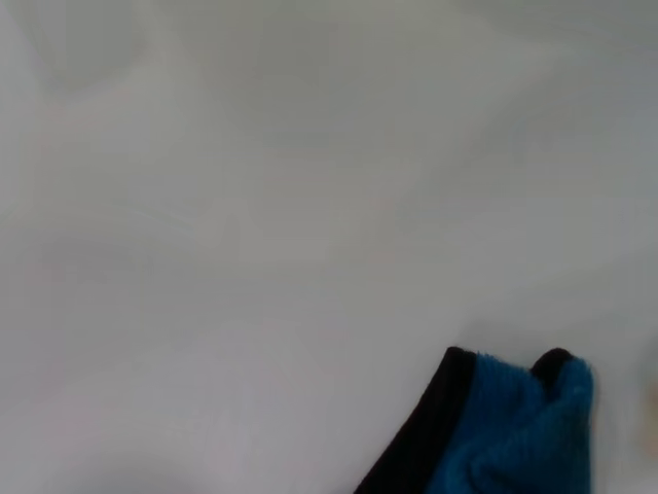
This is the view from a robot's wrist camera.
How far is the spot at [578, 273] from me, looking through this camera? Answer in a sentence. Answer: It's 0.240 m away.
Depth estimate for the spot at [568, 243], please. Tell me briefly. Answer: Around 0.243 m.
Give the 3D distance separating the spot at [252, 186] and the spot at [578, 273]. Answer in a sentence. Answer: My estimate is 0.140 m.
Tell me the distance from the viewpoint to the spot at [252, 186]. Tell me briefly. Answer: 0.276 m.
Depth to the spot at [256, 293], please. Tell me briefly. Answer: Depth: 0.266 m.
Camera distance of the spot at [584, 223]? Tell me briefly. Answer: About 0.243 m.
